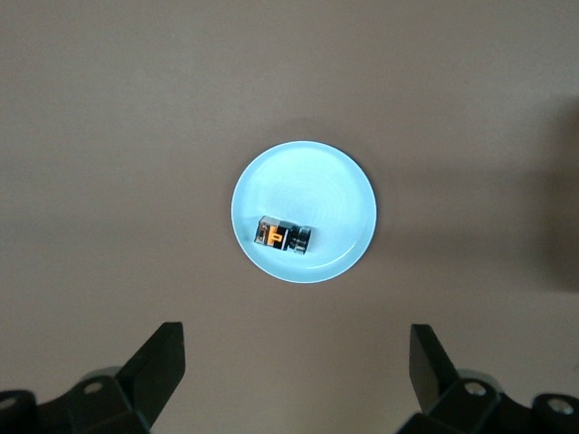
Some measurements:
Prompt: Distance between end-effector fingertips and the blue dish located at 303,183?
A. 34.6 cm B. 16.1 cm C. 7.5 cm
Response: A

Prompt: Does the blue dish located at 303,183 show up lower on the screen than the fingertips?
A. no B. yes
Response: A

